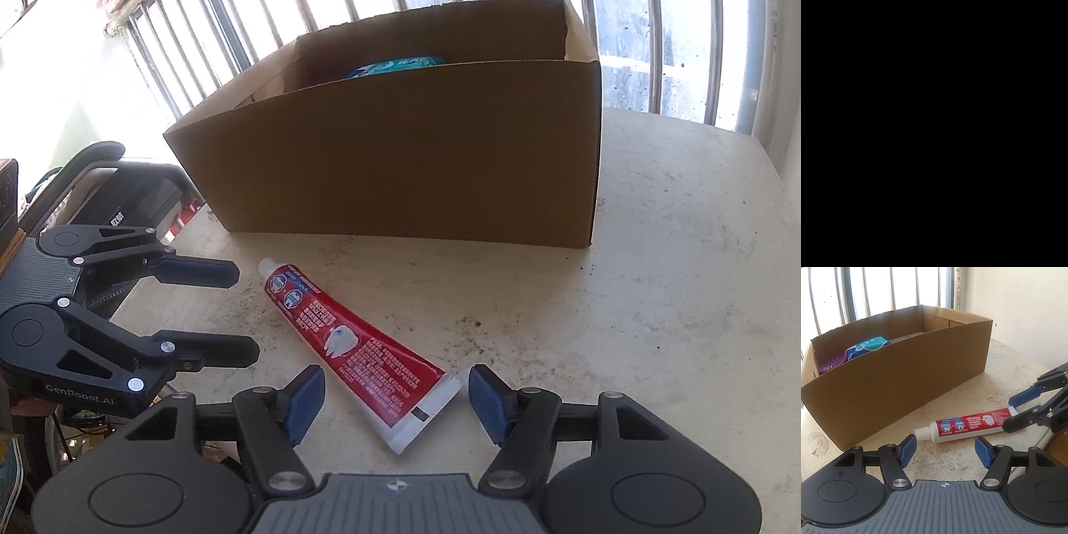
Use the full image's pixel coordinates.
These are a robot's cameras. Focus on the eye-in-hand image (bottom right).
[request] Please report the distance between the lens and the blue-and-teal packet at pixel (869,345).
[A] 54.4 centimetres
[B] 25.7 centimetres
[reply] [B]
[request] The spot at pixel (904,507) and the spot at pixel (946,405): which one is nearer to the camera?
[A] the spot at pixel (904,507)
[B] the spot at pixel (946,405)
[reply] [A]
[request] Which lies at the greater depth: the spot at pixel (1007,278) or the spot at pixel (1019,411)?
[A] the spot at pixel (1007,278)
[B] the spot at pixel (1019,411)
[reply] [A]
